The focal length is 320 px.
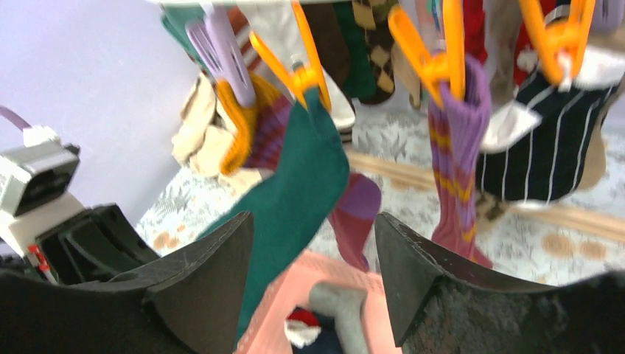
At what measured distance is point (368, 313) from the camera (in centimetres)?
49.2

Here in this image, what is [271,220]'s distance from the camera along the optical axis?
20.8cm

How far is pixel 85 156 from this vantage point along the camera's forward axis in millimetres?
729

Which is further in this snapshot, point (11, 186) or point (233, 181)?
point (233, 181)

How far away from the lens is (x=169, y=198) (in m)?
0.827

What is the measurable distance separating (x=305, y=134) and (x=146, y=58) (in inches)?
31.09

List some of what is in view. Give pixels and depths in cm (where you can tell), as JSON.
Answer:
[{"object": "green sock", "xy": [295, 192], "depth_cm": 20.1}, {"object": "purple striped sock", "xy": [453, 162]}, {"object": "orange clip", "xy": [311, 77], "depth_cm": 17.8}, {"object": "black striped sock", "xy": [553, 147]}]

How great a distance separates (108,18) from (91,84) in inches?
6.11

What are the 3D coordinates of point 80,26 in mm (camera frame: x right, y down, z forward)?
(-502, -328, 673)

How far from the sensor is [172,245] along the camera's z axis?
28.49 inches

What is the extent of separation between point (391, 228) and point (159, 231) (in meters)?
0.769

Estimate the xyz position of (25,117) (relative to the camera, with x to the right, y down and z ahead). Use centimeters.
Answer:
(-57.7, -12.5, 62.7)

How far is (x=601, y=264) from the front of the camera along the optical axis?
0.431 metres

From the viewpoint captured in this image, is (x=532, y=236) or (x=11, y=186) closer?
(x=11, y=186)

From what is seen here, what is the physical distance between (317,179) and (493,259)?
412 millimetres

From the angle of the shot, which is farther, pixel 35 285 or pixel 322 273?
pixel 322 273

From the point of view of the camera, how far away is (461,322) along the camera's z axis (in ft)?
0.200

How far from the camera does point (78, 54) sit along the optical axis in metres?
0.680
